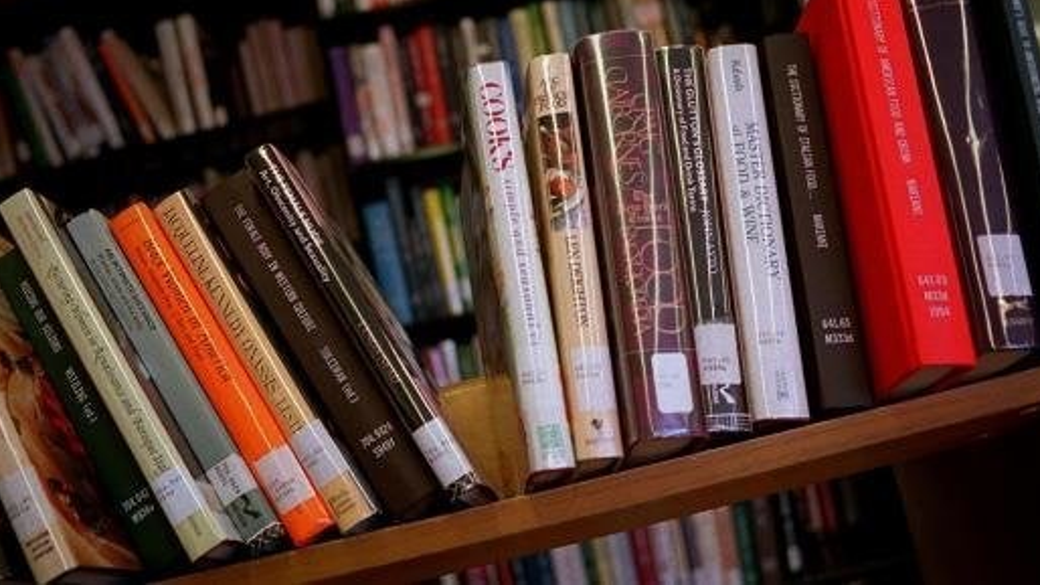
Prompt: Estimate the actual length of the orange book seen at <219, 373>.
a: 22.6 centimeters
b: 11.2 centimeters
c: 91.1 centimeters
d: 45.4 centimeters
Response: a

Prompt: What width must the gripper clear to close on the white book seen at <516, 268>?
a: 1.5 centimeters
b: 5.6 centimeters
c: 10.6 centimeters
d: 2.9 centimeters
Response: d

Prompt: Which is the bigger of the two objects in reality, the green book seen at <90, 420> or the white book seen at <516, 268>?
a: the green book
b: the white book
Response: b

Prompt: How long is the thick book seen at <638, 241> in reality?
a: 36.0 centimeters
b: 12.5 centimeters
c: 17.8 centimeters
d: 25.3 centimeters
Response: d

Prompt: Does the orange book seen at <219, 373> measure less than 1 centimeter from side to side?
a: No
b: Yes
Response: a

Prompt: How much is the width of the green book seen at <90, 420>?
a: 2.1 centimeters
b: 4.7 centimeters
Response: a

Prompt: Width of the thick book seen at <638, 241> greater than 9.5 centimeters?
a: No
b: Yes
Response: a

